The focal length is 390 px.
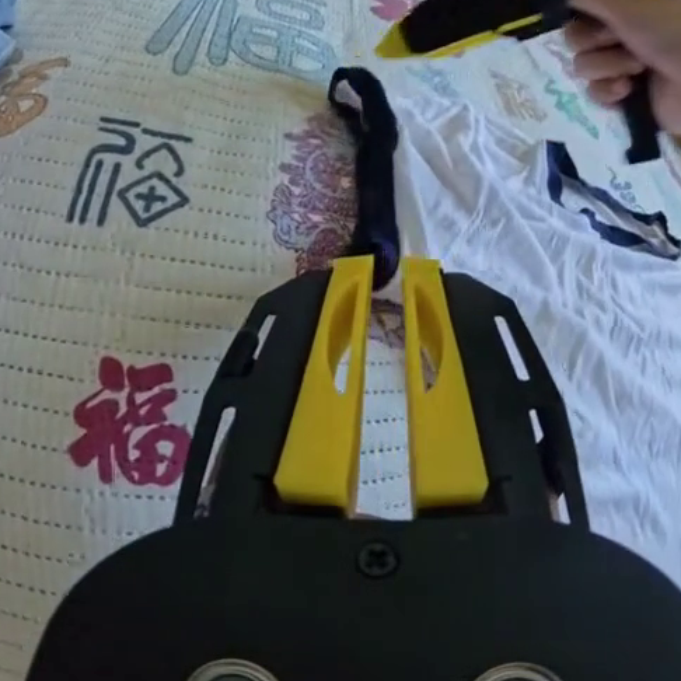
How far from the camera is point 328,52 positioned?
0.225 metres

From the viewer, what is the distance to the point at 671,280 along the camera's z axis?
32.7 centimetres

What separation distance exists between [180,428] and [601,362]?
0.253m

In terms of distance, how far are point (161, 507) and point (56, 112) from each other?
0.176 metres

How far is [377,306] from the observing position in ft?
0.598

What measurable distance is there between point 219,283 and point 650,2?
0.707 ft

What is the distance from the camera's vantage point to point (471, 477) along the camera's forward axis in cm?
6.7

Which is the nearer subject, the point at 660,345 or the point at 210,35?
the point at 210,35

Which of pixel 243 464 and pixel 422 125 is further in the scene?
pixel 422 125

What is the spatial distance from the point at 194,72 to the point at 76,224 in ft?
0.365

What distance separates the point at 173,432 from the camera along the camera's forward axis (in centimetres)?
13.4

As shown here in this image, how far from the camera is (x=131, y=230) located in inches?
5.67

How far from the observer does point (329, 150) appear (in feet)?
0.645

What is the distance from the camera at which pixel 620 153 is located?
37.9 centimetres

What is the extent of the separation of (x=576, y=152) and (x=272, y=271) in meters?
0.342

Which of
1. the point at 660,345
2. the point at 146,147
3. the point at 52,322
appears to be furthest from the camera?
the point at 660,345

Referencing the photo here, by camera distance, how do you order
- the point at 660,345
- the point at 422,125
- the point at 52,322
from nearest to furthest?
the point at 52,322 → the point at 422,125 → the point at 660,345

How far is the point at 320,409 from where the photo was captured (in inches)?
3.15

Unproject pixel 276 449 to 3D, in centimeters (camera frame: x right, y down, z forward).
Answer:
(-1.2, 2.1, 7.4)

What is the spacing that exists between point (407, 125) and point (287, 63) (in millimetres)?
89

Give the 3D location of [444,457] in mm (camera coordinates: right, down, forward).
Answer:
(18, 22, 70)

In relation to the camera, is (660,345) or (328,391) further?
(660,345)

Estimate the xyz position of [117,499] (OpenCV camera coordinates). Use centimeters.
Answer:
(-7.5, 5.7, 12.0)
